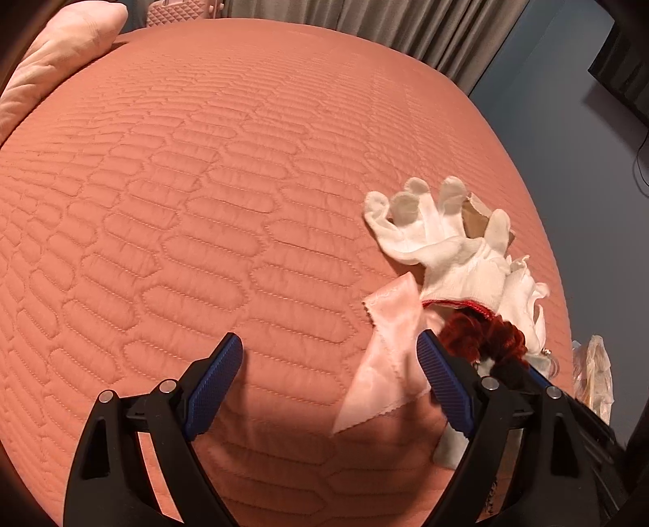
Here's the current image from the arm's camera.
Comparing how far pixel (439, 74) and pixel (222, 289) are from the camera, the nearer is pixel (222, 289).
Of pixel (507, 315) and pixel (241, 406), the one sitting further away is pixel (507, 315).
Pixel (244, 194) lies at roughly 173mm from the camera.
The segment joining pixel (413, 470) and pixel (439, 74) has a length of 1105mm.
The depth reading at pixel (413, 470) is 112mm.
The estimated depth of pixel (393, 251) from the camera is 171mm.
